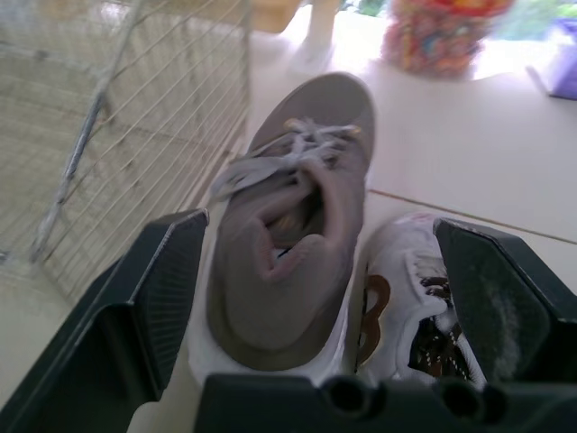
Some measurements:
In camera coordinates, the point at (400, 60) has a depth of 400 mm.
Straight-line distance, the point at (463, 297) to the point at (521, 358): 22 mm.
The range from the camera to the point at (533, 360) is 63 mm.
The point at (463, 297) appears at a camera distance of 86 mm.
When the point at (298, 62) and the point at (411, 360) are compared by camera distance, the farther is the point at (298, 62).
